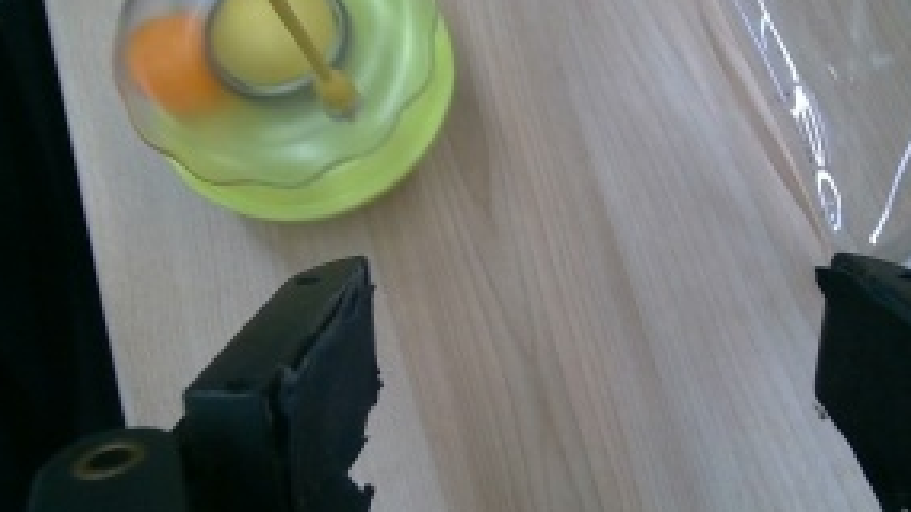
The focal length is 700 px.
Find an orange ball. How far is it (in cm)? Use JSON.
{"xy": [164, 49], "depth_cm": 17.6}
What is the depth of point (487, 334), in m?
0.220
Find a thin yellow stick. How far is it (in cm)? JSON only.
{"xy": [334, 88], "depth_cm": 16.7}
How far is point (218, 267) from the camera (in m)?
0.217
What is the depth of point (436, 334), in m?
0.219
